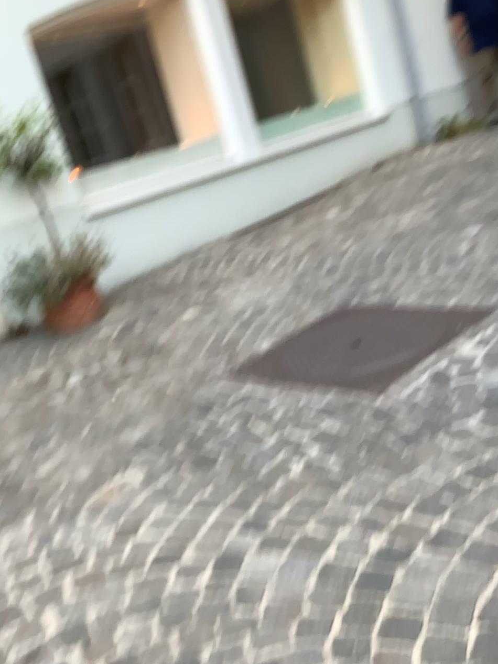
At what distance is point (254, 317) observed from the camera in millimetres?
4421

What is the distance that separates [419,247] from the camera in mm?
4797

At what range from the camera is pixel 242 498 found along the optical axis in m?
2.58

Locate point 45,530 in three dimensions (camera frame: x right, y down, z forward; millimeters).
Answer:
(-652, 636, 2692)

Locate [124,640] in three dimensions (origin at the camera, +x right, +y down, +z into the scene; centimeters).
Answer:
(-30, 75, 203)

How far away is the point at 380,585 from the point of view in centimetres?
200

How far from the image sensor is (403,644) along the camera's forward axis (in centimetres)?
178

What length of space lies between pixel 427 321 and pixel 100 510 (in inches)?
64.1

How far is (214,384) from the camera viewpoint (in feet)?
11.9

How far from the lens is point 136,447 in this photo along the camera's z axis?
10.4ft

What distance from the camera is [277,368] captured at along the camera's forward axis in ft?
11.7

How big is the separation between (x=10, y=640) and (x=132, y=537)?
489 mm

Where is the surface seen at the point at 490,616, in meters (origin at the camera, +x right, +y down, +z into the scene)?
(0.51, 0.61, 1.80)

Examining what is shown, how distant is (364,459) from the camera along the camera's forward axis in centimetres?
261
